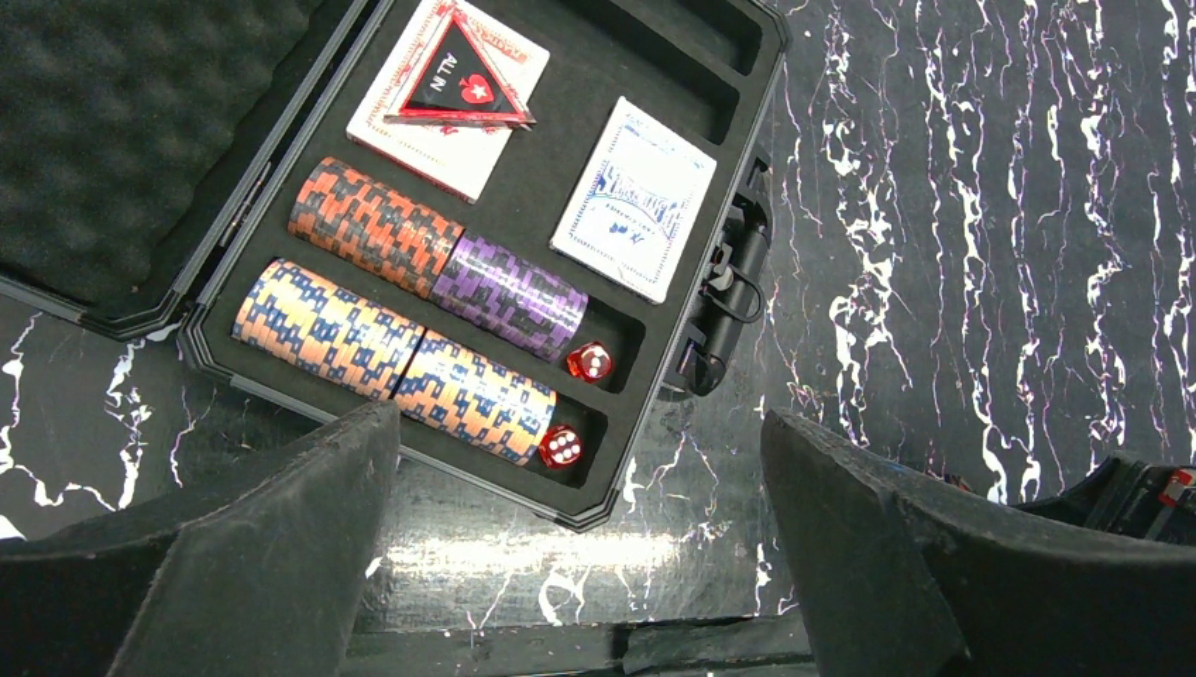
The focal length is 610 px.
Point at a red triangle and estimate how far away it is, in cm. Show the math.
Pixel: (459, 90)
Endpoints: (409, 122), (492, 66)
Size in the image = √((492 - 409)² + (122 - 66)²) = 100 px
Physical size ≈ 4.9 cm
Distance from the camera = focal length × physical size / size in the image = 610 × 4.9 / 100 = 29.9 cm
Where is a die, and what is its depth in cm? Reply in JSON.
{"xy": [591, 366], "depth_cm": 31.3}
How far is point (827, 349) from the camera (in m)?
0.426
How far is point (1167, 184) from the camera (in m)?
0.592
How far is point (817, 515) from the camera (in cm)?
11.4
